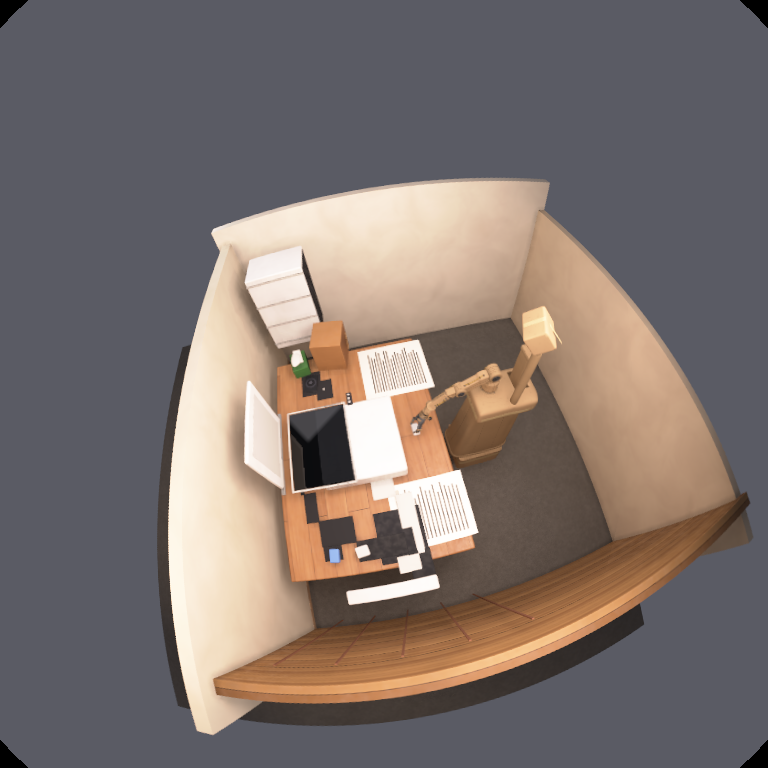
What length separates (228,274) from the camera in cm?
210.1

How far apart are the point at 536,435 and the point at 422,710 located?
2754 millimetres

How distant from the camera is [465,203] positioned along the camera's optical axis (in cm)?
231.8

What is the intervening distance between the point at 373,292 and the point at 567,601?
114.10 inches

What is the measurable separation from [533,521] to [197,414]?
8.800 feet

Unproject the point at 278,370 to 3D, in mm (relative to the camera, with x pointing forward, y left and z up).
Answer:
(2580, 897, 115)

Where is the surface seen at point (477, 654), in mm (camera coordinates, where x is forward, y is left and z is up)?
(847, -353, -1023)

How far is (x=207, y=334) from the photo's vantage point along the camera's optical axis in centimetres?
166.4

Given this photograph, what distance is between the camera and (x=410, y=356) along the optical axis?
253.3cm

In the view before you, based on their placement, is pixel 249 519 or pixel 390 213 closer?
pixel 249 519

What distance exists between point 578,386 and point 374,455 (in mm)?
2003

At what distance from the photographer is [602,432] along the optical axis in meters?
2.272

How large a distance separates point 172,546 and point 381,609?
1836 mm

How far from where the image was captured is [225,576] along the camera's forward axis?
1203 millimetres

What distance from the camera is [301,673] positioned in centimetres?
90.8

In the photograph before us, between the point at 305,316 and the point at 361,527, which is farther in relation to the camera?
the point at 305,316

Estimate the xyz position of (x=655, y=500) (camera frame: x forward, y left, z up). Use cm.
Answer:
(162.0, -202.2, -86.8)

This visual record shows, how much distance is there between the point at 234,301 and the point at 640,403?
3127mm

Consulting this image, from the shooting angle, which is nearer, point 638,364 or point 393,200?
point 638,364

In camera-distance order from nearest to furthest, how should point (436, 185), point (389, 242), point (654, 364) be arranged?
point (654, 364) < point (436, 185) < point (389, 242)

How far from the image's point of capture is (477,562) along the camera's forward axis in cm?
226.1

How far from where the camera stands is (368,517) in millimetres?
1879

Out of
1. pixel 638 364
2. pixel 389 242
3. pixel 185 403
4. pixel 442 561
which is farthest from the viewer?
pixel 389 242
